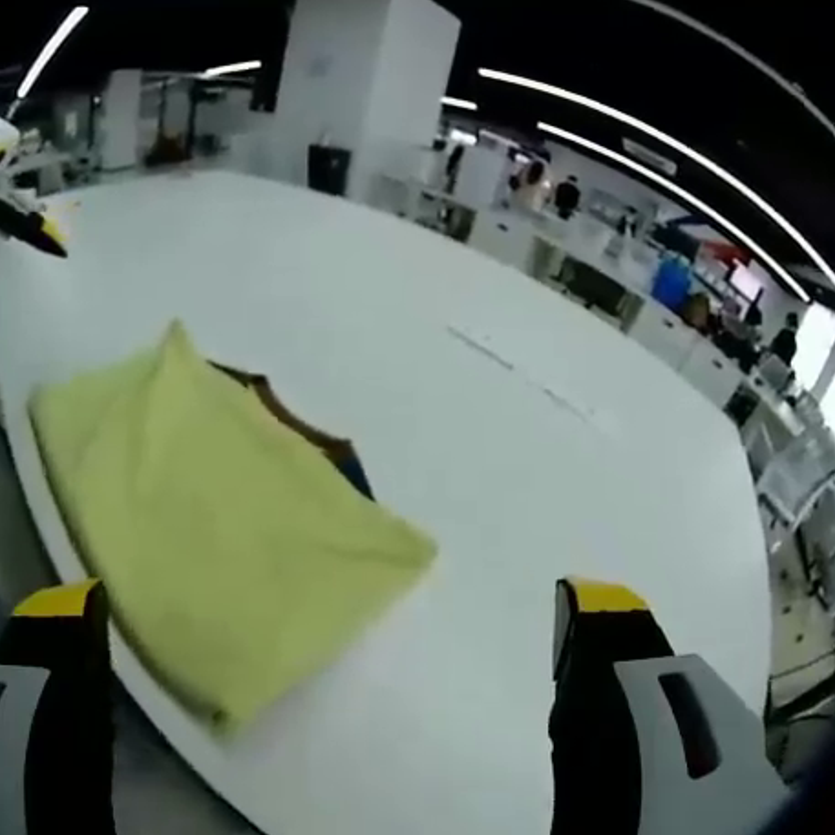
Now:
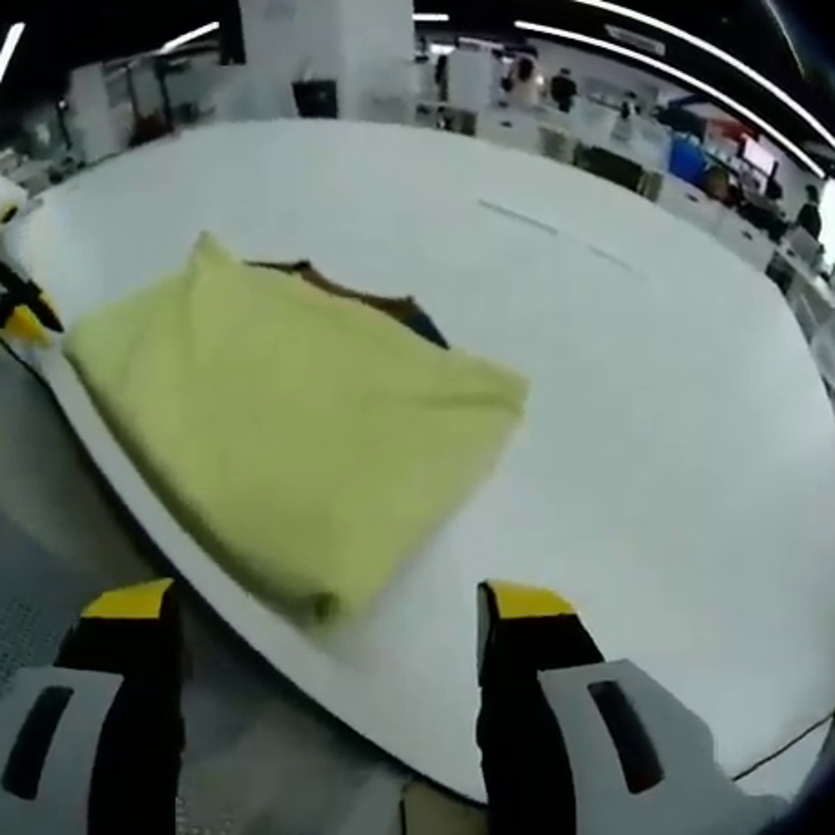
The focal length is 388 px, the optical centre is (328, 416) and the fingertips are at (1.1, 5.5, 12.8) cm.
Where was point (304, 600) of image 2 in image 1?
[203, 701]
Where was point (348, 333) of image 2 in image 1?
[283, 468]
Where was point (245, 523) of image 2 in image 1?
[161, 628]
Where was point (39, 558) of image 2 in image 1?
out of view
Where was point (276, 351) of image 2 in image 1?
[215, 473]
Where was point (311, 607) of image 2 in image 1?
[209, 709]
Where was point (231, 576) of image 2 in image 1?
[144, 667]
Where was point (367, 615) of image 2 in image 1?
[256, 723]
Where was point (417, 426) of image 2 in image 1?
[324, 575]
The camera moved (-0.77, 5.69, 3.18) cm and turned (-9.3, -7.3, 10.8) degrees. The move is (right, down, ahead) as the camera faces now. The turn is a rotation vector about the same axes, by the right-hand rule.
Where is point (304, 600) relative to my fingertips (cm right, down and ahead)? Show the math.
In image 1: (203, 701)
Lens distortion: too large to triangulate
Estimated depth ≈ 17.1 cm
Right of the camera ≈ -1.2 cm
Down from the camera ≈ 8.8 cm
Offset = (right, down, depth) - fingertips = (-1.2, 8.8, 17.1) - (1.1, 5.5, 12.8) = (-2.3, 3.3, 4.3) cm
Would the fingertips close on that exact spot? no
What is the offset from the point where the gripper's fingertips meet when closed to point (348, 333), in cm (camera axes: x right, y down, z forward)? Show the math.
In image 1: (283, 468)
Lens distortion: small
With the camera's turn undone = (283, 468) rotated by (9.3, 7.3, -10.8) degrees = (337, 408)
Disparity in y = 408 - 333 = 75 px
Pixels from centre = 408 - 416 = -8 px
Depth = (focal length × move down - pixels from centre × move ahead) / disparity = (388 × 5.69 - (-8) × 3.18) / 75 = (2207.72 - (-25.44)) / 75 = 2233.16 / 75 = 29.8 cm
Right of the camera = (x - centre x) × depth / focal length = (348 - 328) × 29.8 / 388 = 1.5 cm
Down from the camera = (y - centre y) × depth / focal length = (333 - 416) × 29.8 / 388 = -6.4 cm
Offset = (right, down, depth) - fingertips = (1.5, -6.4, 29.8) - (1.1, 5.5, 12.8) = (0.4, -11.9, 17.0) cm
Would the fingertips close on that exact spot? no
